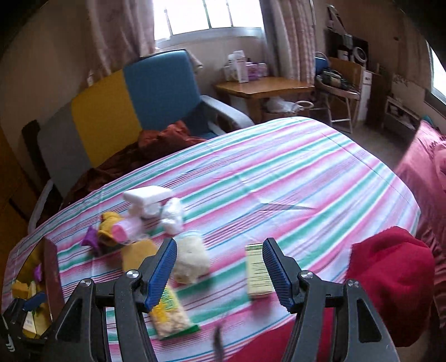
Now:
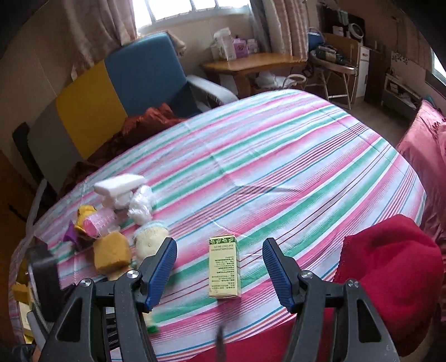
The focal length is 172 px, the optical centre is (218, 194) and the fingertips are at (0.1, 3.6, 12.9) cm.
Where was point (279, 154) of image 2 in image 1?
[296, 177]
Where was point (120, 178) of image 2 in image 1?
[146, 189]
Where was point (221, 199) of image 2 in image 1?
[248, 214]
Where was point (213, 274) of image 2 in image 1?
[252, 275]
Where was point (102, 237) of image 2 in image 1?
[132, 243]
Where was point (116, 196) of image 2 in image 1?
[145, 205]
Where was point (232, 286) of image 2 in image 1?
[268, 284]
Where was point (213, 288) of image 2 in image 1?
[253, 286]
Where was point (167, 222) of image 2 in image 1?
[200, 232]
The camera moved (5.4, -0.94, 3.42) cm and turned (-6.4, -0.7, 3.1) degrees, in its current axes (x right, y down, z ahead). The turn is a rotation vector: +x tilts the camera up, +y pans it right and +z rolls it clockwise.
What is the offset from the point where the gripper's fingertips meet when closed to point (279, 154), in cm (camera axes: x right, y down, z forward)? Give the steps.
In image 1: (296, 177)
Lens distortion: too large to triangulate
Depth ≈ 30.0 cm
Right of the camera ≈ 11.3 cm
Down from the camera ≈ -7.4 cm
From the fingertips = (right, down, depth) − fingertips = (11.3, -7.4, 30.0) − (0.1, 3.6, 12.9) = (11.2, -11.0, 17.1) cm
Between the fingers? no
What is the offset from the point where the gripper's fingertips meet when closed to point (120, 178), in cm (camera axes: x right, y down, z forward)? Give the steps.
In image 1: (146, 189)
Lens distortion: too large to triangulate
Depth ≈ 29.5 cm
Right of the camera ≈ -19.3 cm
Down from the camera ≈ -3.2 cm
From the fingertips = (right, down, depth) − fingertips = (-19.3, -3.2, 29.5) − (0.1, 3.6, 12.9) = (-19.4, -6.8, 16.6) cm
Between the fingers? no
